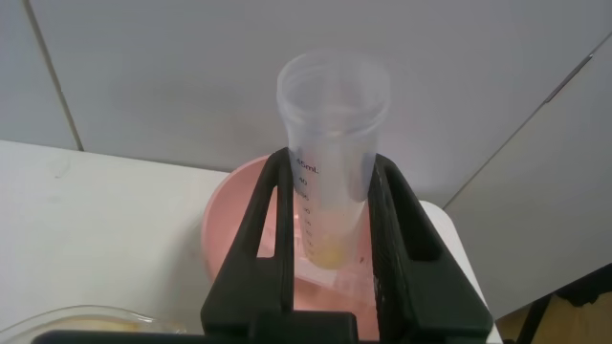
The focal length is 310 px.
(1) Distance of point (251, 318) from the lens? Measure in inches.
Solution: 2.6
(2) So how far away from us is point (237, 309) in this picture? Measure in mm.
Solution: 68
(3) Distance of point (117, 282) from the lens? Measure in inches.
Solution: 8.7
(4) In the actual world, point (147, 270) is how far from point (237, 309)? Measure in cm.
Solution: 19.7
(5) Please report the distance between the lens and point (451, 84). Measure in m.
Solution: 0.255
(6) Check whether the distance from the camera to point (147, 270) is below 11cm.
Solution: Nope
